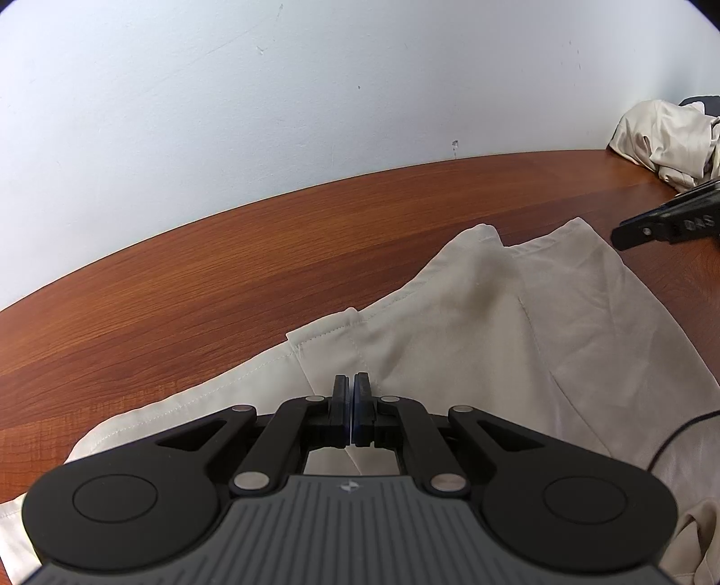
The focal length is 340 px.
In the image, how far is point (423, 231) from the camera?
0.841 feet

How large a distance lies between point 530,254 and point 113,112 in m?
0.352

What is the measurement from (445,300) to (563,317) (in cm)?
8.5

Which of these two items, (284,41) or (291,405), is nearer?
(291,405)

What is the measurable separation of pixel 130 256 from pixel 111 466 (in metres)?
0.271

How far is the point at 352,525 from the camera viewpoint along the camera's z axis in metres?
0.047

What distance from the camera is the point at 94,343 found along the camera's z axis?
19.8cm

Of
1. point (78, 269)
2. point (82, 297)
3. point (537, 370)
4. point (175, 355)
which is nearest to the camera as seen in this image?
point (537, 370)

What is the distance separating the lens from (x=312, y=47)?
0.210 meters

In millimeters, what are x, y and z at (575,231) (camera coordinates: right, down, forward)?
(201, -65, 248)

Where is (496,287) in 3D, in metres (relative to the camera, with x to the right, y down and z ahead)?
(0.095, -0.010, 0.207)

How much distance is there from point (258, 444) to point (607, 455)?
18.2cm

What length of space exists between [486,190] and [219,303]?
26.1 centimetres

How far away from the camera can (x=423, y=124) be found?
29.7 cm

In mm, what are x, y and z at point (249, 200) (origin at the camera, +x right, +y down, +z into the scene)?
(-99, -97, 294)

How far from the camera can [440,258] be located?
22.0 centimetres

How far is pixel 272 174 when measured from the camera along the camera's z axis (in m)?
0.285

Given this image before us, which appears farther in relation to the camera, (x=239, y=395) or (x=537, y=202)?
(x=537, y=202)

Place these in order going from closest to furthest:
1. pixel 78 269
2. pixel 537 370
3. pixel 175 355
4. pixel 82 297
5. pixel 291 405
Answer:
pixel 291 405
pixel 537 370
pixel 175 355
pixel 82 297
pixel 78 269

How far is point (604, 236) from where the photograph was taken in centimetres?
25.2

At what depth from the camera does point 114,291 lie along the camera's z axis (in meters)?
0.231

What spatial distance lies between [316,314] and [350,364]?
0.044 meters

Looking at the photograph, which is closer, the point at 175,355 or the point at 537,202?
the point at 175,355
